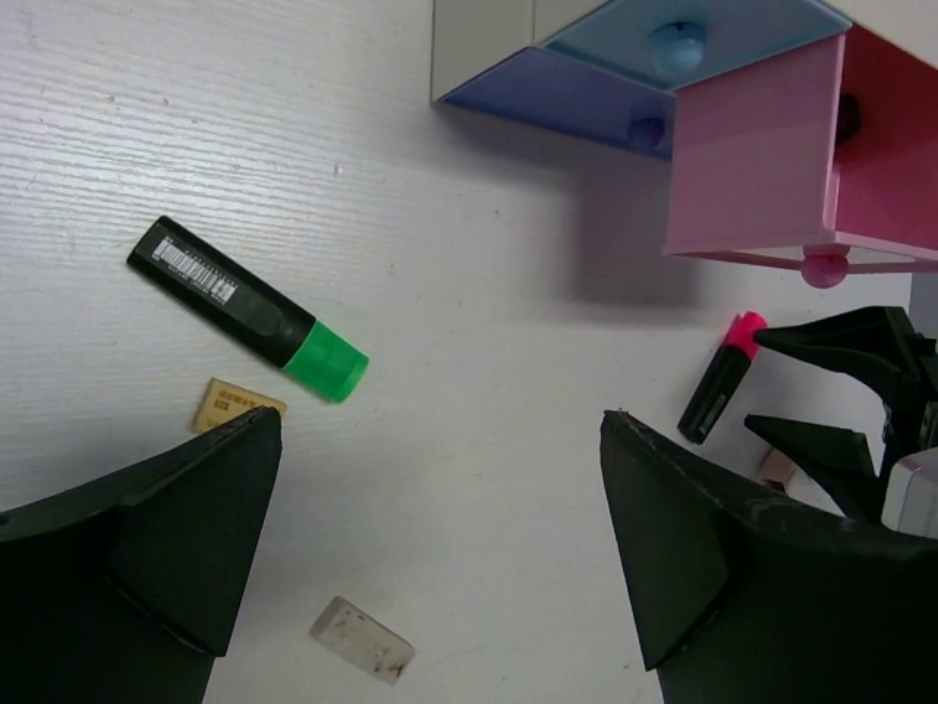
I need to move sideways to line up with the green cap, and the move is 5.3 cm left.
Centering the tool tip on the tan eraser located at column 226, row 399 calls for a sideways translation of 9.1 cm left.
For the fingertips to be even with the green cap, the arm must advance 7.6 cm.
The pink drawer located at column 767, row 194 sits 16.2 cm from the gripper's fingertips.
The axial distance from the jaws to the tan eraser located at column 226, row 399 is 5.5 cm.
